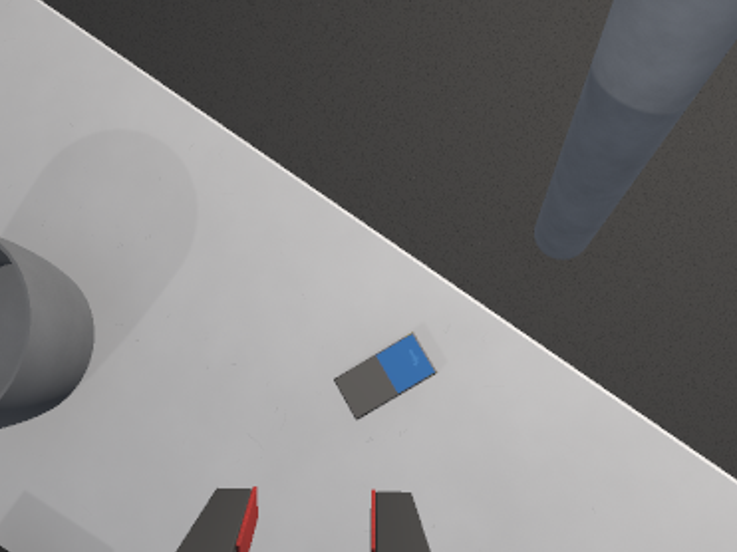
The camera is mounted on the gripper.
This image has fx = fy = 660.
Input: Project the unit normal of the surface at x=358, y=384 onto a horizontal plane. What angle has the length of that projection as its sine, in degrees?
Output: 0
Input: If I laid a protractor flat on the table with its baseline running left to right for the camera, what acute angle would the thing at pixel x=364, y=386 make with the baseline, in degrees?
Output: 30
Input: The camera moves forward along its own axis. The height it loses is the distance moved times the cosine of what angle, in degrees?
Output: 14
